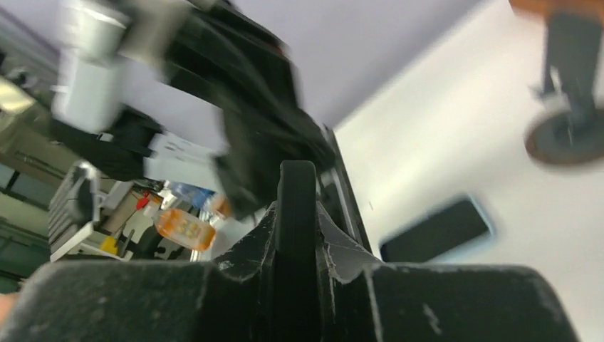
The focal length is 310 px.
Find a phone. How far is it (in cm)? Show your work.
Pixel: (456, 227)
Edge pixels: (380, 252), (484, 215)
Apparent size = √((484 - 380)² + (252 - 215)²) = 110 px
True size ≈ 14.8 cm
Distance from the camera = focal length · true size / apparent size = 310 · 14.8 / 110 = 41.7 cm
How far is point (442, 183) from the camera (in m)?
0.452
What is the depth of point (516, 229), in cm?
34.8
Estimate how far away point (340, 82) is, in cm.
73.9
